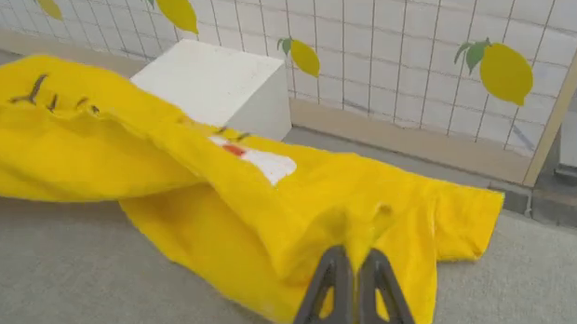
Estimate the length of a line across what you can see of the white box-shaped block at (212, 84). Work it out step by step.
Real span ~ 25.9 cm
Edges: (143, 68), (288, 102)
Span in pixels = sqrt((288 - 143)**2 + (102 - 68)**2) = 149 px
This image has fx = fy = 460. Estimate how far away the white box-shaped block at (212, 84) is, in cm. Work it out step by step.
Distance = focal length * real span / span in pixels = 460 * 25.9 / 149 = 80.0 cm
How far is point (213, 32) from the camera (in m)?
0.83
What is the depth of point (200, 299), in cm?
23.4
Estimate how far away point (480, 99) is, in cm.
72.2
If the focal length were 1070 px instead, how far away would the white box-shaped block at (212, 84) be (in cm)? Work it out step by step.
Distance = focal length * real span / span in pixels = 1070 * 25.9 / 149 = 186.0 cm
